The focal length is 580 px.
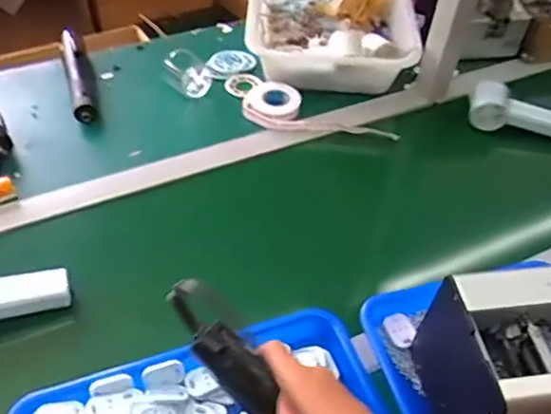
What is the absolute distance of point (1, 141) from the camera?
30.28 inches

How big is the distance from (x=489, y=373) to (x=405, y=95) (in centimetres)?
60.9

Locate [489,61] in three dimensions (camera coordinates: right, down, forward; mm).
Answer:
(389, -265, 1047)

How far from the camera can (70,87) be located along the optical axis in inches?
33.63

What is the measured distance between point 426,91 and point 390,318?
0.48m

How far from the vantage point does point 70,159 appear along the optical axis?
0.83 m

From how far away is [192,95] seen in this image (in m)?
0.90

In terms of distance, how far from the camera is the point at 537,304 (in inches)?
19.45

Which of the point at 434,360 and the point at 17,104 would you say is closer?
the point at 434,360

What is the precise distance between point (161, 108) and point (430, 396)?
56.9cm

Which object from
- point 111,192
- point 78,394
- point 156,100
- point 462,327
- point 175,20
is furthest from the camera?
point 175,20

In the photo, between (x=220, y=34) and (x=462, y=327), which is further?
(x=220, y=34)

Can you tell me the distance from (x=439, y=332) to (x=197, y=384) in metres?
0.24

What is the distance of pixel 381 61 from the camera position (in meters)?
0.87

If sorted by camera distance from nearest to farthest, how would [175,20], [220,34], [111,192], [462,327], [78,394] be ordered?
[462,327], [78,394], [111,192], [220,34], [175,20]

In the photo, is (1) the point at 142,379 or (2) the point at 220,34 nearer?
(1) the point at 142,379

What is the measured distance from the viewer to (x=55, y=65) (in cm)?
90.2

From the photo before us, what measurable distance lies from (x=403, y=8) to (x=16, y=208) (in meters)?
0.73

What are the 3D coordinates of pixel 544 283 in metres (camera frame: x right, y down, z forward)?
(0.238, 0.068, 0.510)

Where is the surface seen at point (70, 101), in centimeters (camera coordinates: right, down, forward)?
(-29.8, -15.4, 83.9)

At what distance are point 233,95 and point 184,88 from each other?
0.250 ft

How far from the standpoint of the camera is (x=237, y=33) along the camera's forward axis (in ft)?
3.43

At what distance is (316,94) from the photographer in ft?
3.11
